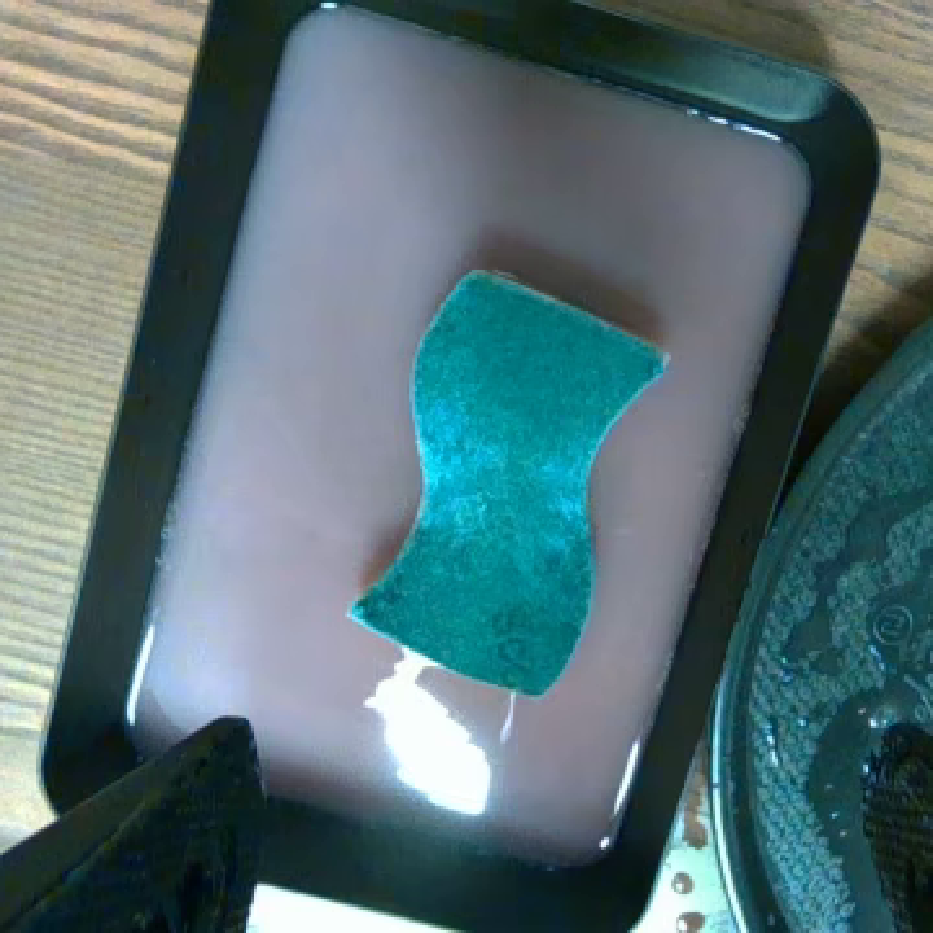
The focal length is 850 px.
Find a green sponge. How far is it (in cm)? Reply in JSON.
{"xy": [535, 374], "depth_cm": 25.0}
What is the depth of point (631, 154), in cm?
26.6
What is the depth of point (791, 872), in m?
0.299
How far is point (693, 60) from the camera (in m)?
0.244
